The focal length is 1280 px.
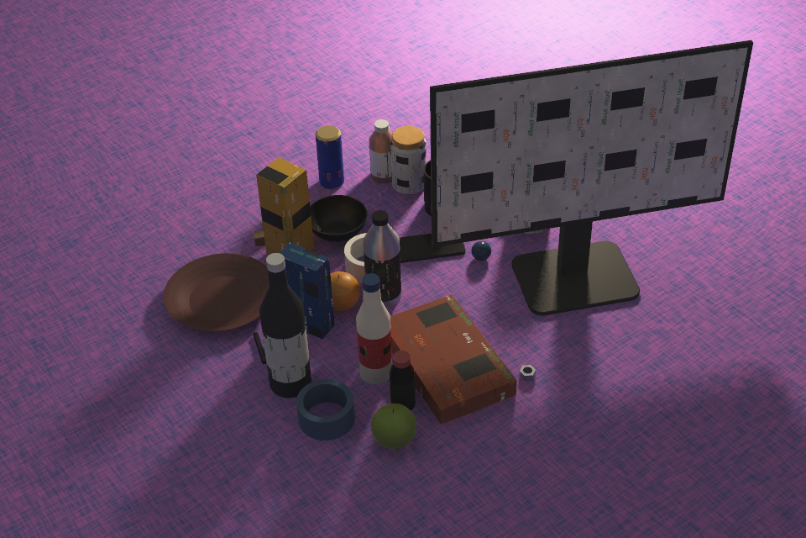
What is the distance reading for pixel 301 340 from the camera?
2208mm

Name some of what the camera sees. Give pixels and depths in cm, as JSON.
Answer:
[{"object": "can", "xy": [330, 157], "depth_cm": 265.2}, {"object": "phone", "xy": [424, 249], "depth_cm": 255.4}]

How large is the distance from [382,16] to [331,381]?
1.28 m

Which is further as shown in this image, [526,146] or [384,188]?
[384,188]

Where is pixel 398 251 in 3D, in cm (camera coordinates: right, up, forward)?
(-0.9, 3.2, 237.8)

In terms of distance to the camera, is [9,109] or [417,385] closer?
[417,385]

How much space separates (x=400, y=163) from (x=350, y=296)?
1.210ft

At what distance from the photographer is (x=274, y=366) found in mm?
2233

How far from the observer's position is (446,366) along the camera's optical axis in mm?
2275

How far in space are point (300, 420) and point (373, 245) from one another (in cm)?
35.9

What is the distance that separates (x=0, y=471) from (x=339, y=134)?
952mm

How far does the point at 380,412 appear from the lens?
85.21 inches

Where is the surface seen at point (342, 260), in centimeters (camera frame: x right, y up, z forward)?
(-12.0, 1.8, 254.9)

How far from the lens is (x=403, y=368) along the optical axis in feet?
7.17

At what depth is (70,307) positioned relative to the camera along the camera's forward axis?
2.47 meters

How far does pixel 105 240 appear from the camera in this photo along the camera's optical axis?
2609 millimetres

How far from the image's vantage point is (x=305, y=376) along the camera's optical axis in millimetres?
2267

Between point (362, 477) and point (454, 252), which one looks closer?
point (362, 477)
